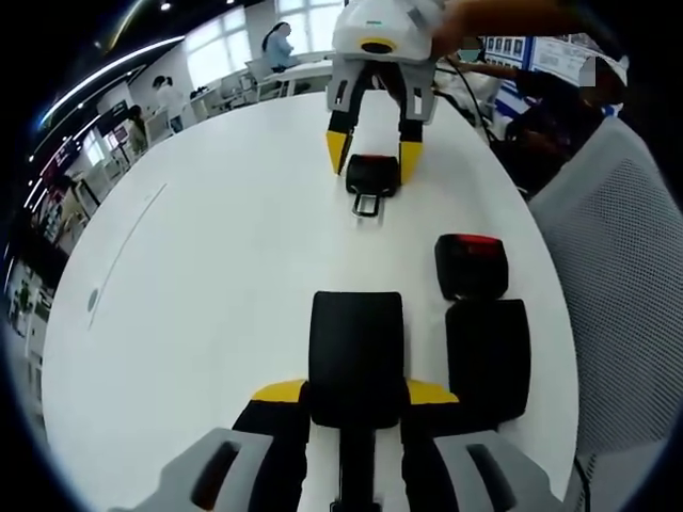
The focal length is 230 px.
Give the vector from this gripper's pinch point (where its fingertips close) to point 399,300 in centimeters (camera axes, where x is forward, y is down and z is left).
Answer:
(0.9, -4.3, -2.3)

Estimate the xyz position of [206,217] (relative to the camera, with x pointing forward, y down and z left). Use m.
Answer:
(0.218, -0.065, 0.169)

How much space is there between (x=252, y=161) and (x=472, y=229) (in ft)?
0.96

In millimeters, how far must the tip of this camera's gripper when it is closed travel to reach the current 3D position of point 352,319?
34

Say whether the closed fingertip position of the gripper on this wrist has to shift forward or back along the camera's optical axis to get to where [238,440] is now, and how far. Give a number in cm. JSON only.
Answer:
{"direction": "back", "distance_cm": 6.5}

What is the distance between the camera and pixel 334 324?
0.390 feet

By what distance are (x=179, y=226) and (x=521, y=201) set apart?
41.8 centimetres

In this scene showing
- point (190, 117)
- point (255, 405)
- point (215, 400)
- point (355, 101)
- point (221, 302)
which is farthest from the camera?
point (190, 117)

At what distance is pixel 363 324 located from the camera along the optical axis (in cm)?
11.8

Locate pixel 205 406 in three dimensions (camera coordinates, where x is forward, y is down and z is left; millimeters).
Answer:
(118, 96, 106)

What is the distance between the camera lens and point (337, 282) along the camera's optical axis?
0.17 metres

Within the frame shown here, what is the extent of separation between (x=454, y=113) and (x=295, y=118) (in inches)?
12.97

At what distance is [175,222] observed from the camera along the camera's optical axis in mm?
222

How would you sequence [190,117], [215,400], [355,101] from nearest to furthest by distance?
[215,400] < [355,101] < [190,117]

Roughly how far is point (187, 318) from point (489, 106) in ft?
5.71

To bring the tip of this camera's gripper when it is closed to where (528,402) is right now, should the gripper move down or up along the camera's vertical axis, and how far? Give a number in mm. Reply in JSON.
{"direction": "down", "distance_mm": 35}

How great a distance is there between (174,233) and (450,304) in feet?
0.99

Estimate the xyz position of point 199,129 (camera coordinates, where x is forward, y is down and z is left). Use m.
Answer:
(0.454, -0.424, 0.453)

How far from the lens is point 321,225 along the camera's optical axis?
0.644 feet

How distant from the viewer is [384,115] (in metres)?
0.34

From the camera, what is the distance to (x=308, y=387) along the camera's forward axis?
0.332 ft

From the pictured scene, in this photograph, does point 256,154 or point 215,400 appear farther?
point 256,154

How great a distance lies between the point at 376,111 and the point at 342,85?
0.23 metres

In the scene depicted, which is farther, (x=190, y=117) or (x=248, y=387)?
(x=190, y=117)

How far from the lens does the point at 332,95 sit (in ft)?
0.57

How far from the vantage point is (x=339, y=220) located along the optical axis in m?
0.20

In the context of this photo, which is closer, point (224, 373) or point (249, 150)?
point (224, 373)
